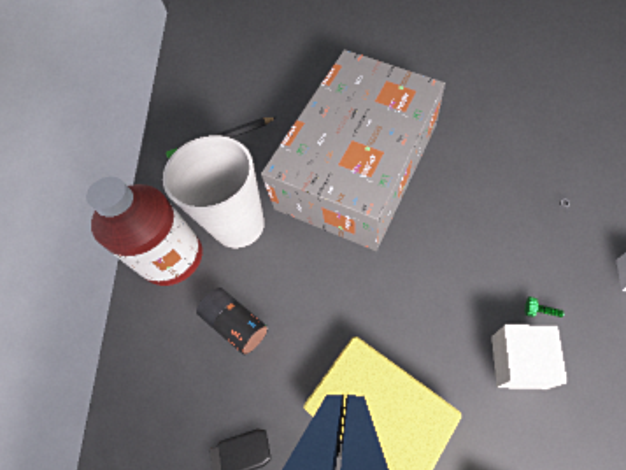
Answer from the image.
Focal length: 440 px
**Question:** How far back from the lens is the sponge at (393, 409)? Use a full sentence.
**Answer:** The sponge at (393, 409) is at a depth of 14.7 in.

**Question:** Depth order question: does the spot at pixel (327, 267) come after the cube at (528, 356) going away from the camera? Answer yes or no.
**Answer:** Yes.

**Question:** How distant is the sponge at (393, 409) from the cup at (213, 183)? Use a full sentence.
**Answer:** The cup at (213, 183) and the sponge at (393, 409) are 11.0 in apart.

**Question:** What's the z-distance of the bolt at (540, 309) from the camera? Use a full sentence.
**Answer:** As far as I can tell, the bolt at (540, 309) is 16.2 in from the camera.

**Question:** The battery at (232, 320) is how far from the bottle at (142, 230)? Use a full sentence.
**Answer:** The distance of the bottle at (142, 230) from the battery at (232, 320) is about 4.4 in.

